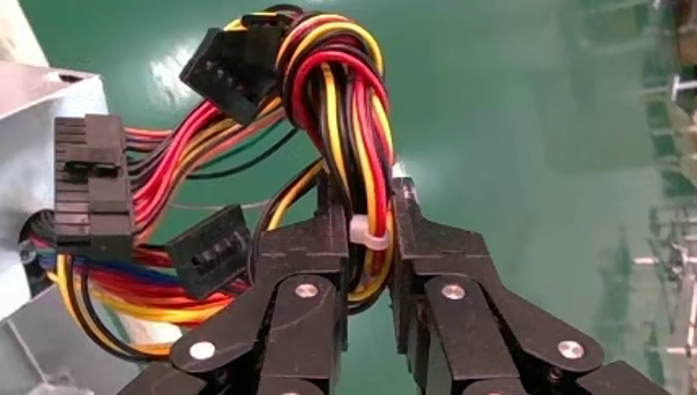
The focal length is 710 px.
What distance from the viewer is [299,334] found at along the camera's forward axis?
104 mm

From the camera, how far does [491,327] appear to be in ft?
0.349

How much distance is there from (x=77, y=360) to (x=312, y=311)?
0.370 meters

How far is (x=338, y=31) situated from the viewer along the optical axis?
0.478 feet

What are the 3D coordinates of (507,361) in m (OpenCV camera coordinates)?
(0.022, 0.023, 0.098)

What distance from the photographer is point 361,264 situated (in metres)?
0.146

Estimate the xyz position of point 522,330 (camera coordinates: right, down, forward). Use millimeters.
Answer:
(26, 20, 107)

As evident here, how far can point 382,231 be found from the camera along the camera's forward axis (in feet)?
0.466

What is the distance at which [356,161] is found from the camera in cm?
14.5

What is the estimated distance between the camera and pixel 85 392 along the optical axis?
17.10 inches

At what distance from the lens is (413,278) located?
0.402 ft

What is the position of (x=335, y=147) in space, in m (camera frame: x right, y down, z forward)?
(-0.003, -0.010, 0.145)

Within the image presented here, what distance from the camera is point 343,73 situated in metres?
0.148
